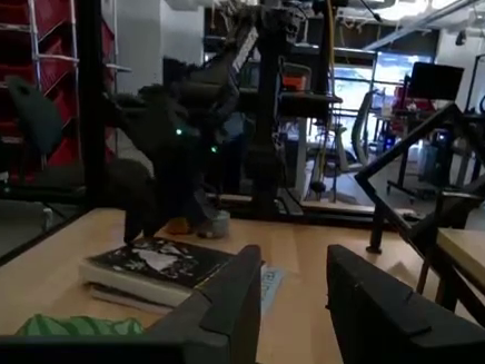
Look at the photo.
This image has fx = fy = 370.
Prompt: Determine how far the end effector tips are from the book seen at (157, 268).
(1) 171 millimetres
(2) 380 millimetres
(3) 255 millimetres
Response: (2) 380 millimetres

